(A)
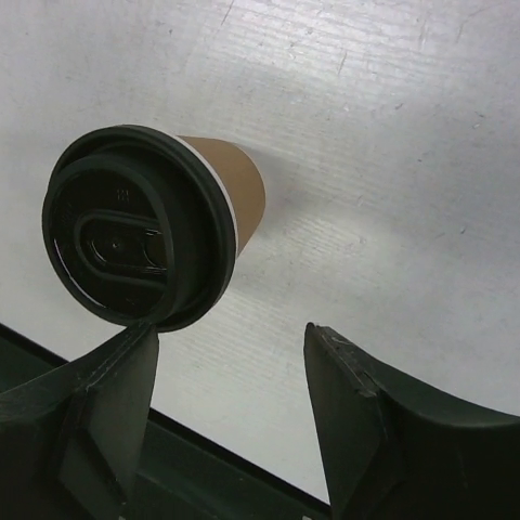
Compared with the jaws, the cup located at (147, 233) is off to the left.
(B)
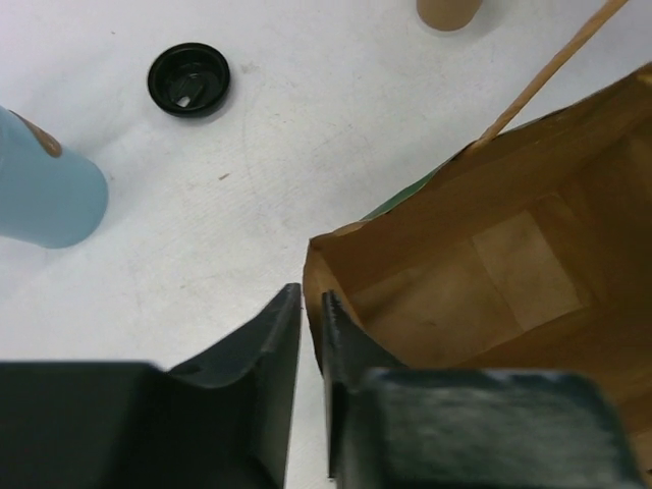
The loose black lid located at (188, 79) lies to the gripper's left.
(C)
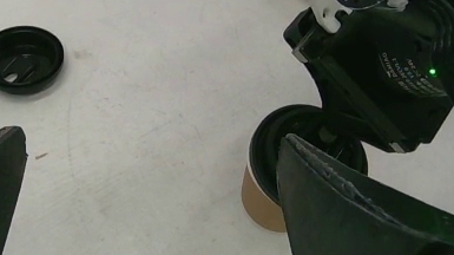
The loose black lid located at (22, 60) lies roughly 39.2 cm from the fingertips.
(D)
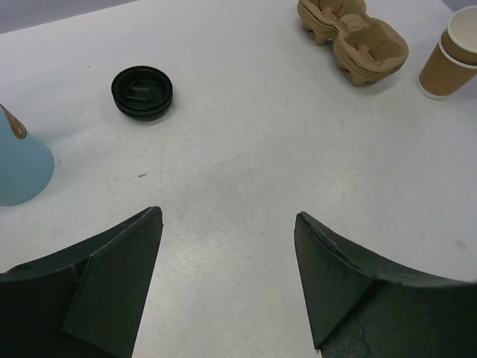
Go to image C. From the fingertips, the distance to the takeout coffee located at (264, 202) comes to 25.5 cm.
